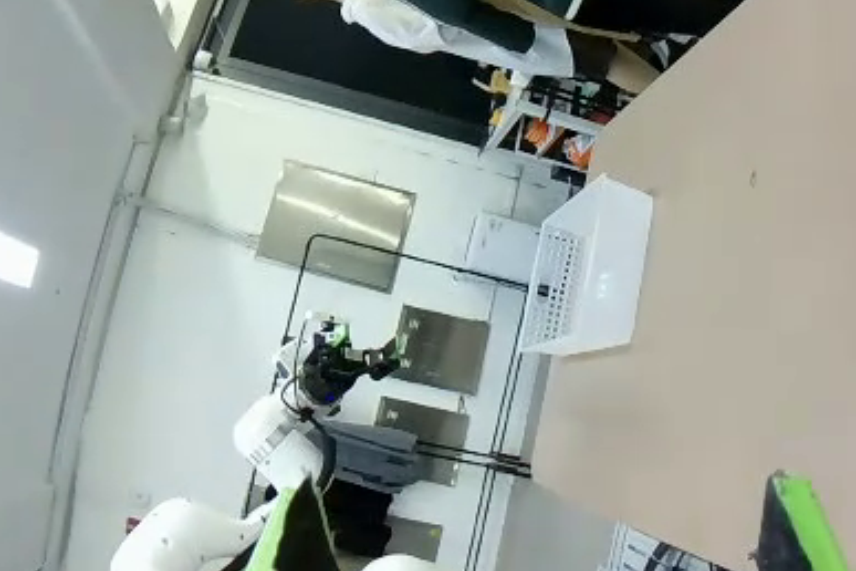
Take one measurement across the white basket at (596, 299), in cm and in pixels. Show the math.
True size ≈ 23.7 cm
Edge pixels: (573, 352), (602, 177)
Apparent size = √((602 − 573)² + (352 − 177)²) = 177 px
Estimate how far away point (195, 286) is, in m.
3.92
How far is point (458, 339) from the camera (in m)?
4.19
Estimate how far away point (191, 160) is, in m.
4.03
